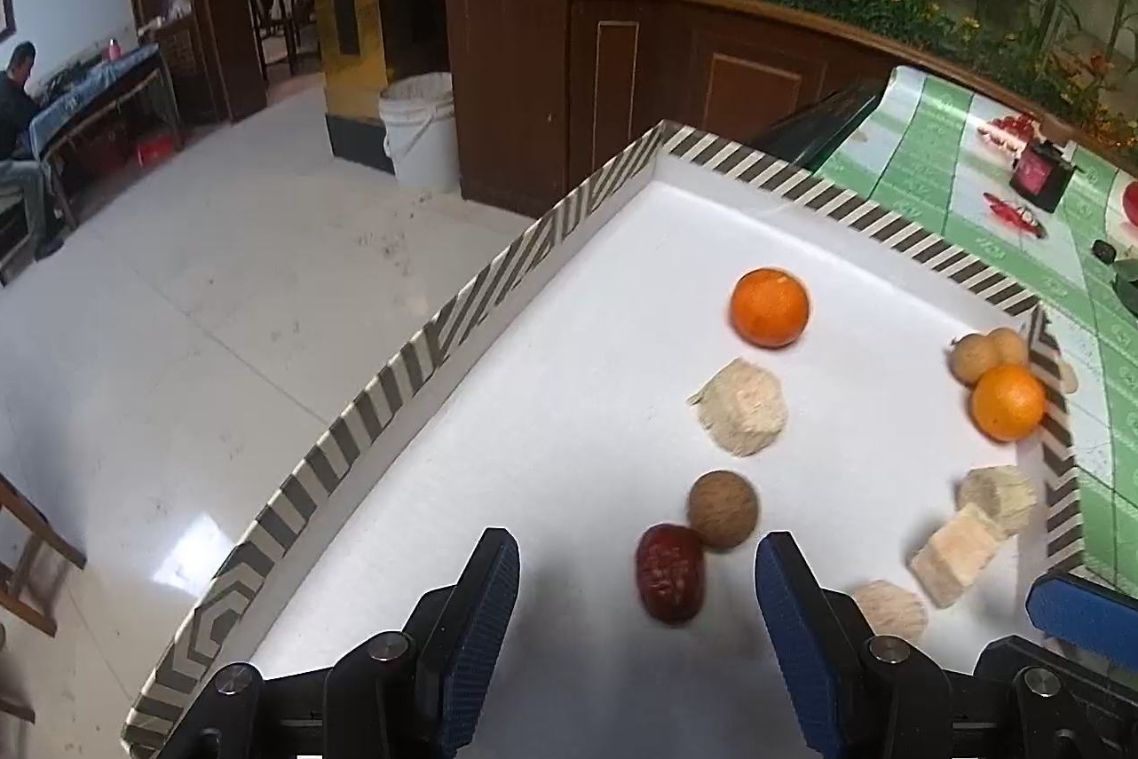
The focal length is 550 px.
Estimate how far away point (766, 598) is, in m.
0.110
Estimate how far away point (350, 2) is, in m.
1.298
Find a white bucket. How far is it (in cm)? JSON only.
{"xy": [417, 108], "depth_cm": 143.7}
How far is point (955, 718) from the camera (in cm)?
6.3
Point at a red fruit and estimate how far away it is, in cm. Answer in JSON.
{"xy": [668, 553], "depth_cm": 14.1}
